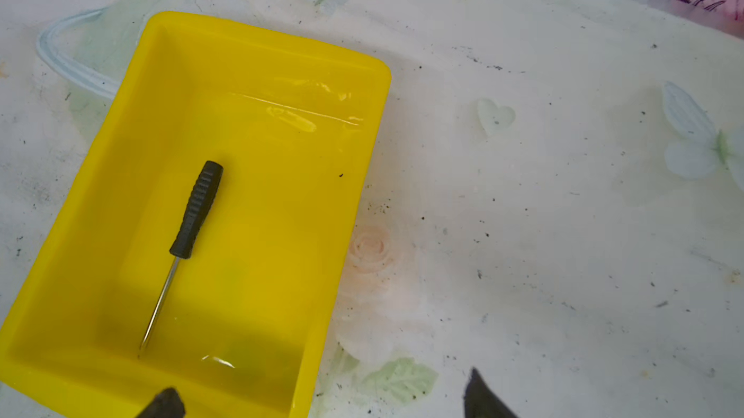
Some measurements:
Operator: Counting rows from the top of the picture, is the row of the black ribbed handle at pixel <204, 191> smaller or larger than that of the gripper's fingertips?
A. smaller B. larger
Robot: A
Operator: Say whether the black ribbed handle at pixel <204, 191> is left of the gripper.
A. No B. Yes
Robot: B
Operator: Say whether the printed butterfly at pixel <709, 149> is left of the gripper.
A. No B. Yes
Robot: A
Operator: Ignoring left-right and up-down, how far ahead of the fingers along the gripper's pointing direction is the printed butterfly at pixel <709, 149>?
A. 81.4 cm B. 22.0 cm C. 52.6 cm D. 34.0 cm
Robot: B
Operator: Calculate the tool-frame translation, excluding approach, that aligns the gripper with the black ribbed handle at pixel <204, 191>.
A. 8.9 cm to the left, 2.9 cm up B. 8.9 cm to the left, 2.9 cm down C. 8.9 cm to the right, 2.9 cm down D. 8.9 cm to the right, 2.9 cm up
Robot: B
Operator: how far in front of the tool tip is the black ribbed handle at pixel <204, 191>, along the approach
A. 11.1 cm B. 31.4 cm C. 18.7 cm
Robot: C
